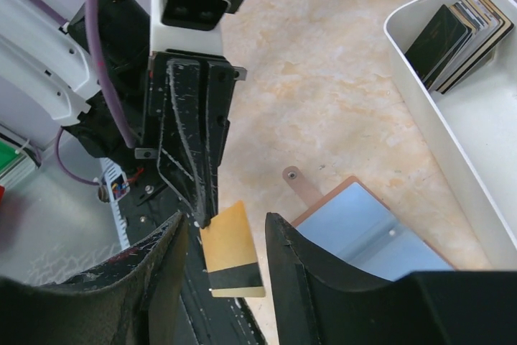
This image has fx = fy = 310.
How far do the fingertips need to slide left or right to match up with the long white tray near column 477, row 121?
25.8 centimetres to the right
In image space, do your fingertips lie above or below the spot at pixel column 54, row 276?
above
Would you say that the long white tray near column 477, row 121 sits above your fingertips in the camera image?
yes
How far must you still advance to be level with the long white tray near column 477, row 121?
roughly 16.9 centimetres
